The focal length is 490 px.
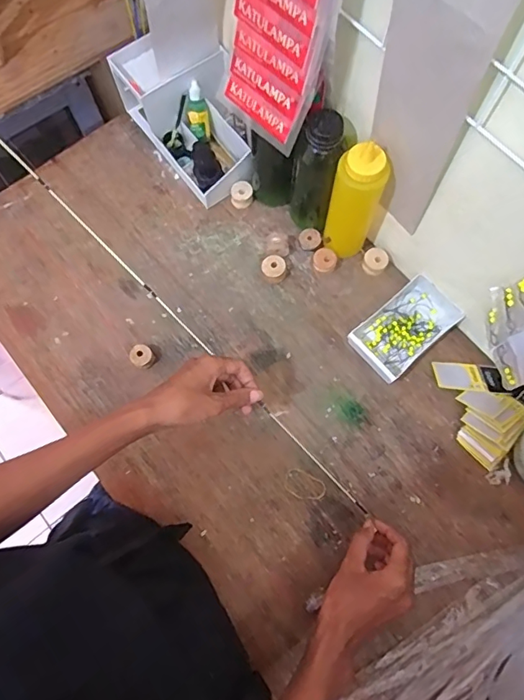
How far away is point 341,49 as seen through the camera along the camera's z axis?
1.680 feet

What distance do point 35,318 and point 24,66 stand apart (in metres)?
0.37

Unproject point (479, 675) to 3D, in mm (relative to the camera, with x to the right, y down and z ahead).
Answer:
(236, 352, 534)

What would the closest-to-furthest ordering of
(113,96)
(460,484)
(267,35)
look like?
(267,35), (460,484), (113,96)

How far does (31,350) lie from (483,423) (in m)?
0.59

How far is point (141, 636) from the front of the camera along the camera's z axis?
1.176ft

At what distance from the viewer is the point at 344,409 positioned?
65.0cm

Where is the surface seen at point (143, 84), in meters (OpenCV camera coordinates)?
(-0.181, -0.405, 0.753)

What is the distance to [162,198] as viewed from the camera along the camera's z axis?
74.4 cm

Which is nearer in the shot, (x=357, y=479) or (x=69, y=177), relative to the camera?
(x=357, y=479)

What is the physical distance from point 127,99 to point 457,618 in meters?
0.85

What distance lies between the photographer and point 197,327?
2.238 ft

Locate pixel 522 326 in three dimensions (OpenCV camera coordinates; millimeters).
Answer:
(267, -25, 506)

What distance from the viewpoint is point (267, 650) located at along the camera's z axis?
560mm

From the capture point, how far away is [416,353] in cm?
66.5

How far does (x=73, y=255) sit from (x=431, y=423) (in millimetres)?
551

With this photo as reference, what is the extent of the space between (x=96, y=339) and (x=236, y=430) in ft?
0.77

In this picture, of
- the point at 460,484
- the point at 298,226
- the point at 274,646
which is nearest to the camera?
the point at 274,646

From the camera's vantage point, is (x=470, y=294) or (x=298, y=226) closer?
(x=470, y=294)

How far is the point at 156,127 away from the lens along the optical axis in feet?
2.44

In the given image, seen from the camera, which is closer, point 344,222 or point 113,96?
point 344,222

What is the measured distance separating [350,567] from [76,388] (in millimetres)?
413

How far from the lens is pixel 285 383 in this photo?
0.66 m
